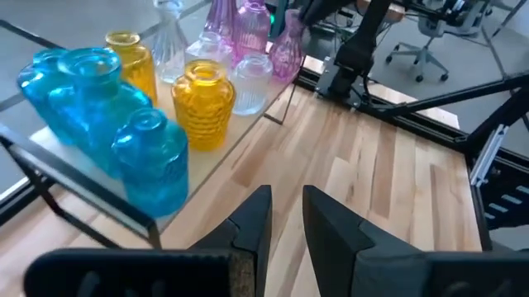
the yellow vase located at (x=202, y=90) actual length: 4.2 in
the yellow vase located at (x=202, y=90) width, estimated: 2.7 in
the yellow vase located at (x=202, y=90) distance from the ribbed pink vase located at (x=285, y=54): 8.2 in
